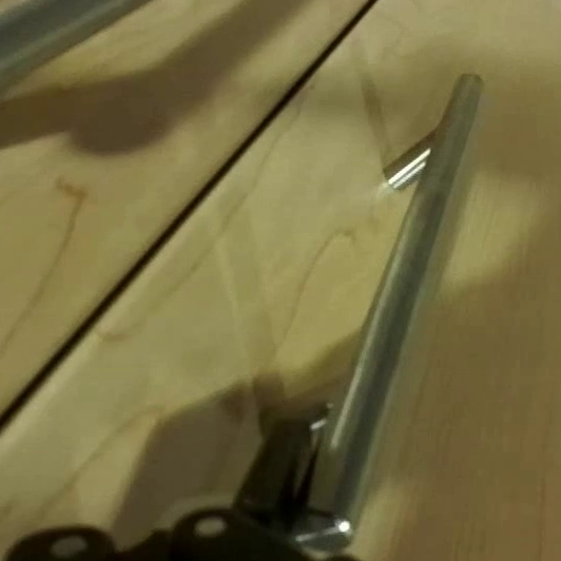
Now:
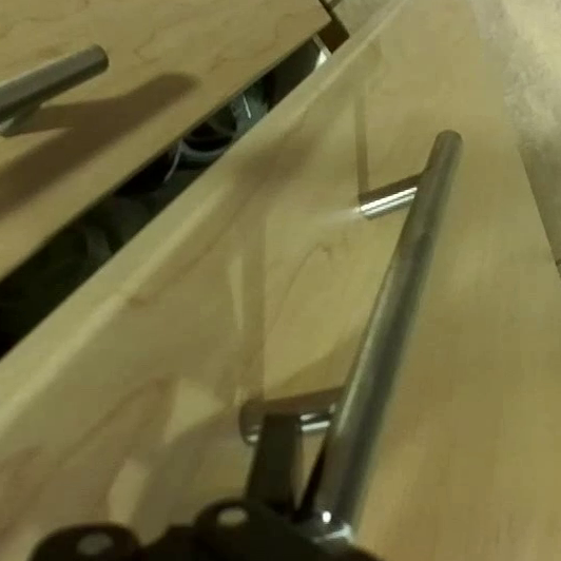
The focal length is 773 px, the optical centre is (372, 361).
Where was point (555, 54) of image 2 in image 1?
out of view
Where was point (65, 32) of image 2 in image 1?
out of view
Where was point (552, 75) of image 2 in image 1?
out of view
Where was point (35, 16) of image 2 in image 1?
out of view
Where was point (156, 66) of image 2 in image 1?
out of view
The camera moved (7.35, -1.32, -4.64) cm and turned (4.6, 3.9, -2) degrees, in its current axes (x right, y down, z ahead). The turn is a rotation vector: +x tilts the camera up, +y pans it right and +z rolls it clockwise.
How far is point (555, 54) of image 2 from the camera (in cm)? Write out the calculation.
Match in image 1: out of view, so can't triangulate
Depth by eye: about 72.6 cm
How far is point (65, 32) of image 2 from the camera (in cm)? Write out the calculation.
Match in image 1: out of view, so can't triangulate
Depth by eye: about 34.8 cm
